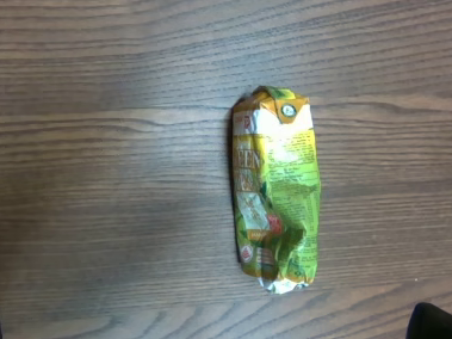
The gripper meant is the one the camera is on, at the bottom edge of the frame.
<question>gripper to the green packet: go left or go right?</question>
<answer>right</answer>
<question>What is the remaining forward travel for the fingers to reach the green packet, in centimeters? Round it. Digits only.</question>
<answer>16</answer>
